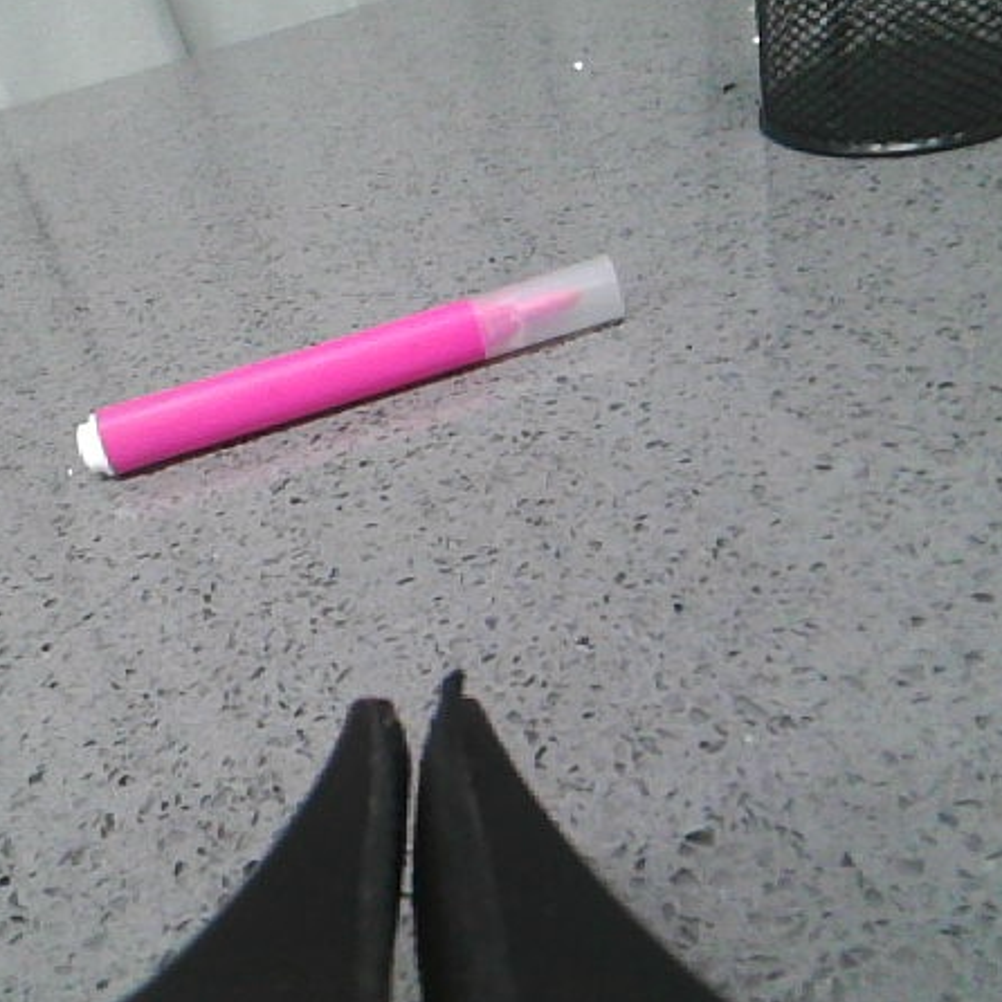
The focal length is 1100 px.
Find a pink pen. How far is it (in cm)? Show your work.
Location: (147, 430)
Edge pixels: (79, 451), (619, 287)
Apparent size = sqrt((619 - 79)^2 + (451 - 287)^2) = 564 px
Physical size ≈ 13.3 cm
Depth = focal length * physical size / apparent size = 1100 * 13.3 / 564 = 25.9 cm
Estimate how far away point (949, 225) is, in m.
0.265
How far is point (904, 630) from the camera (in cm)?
17.2
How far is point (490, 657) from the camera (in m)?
0.188
